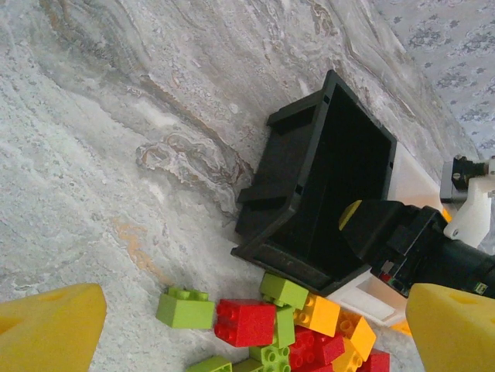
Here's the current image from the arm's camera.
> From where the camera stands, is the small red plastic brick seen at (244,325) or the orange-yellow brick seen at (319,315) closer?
the small red plastic brick
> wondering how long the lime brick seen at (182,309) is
4.2 centimetres
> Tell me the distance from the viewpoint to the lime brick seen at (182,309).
21.5 centimetres
